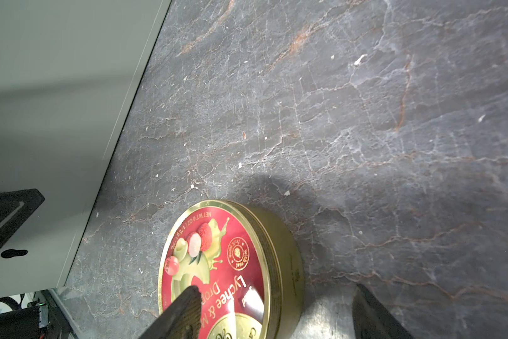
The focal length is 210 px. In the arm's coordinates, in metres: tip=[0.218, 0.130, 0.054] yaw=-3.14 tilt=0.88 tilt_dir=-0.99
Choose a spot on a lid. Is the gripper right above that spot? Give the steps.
Lid: pixel (228, 260)
Where the gripper would land: (295, 289)
Gap right in the picture: about -0.035 m
Gap up in the picture: about 0.013 m
Picture right, in the arm's axes = (cos(yaw), sin(yaw)) = (cos(-3.14), sin(-3.14)) = (-1.000, -0.002)
Picture up, in the arm's axes = (-sin(yaw), cos(yaw)) = (0.002, -1.000)
Move = gap right * picture right + gap up * picture up = -0.035 * (-1.000, -0.002) + 0.013 * (0.002, -1.000) = (0.035, -0.013) m
Goal = tip + move = (0.218, 0.130) + (0.035, -0.013) = (0.253, 0.117) m
Distance to move = sqrt(0.035^2 + (-0.013)^2) = 0.037 m
Lined up (within 0.02 m)? 0.037 >= 0.02, so no
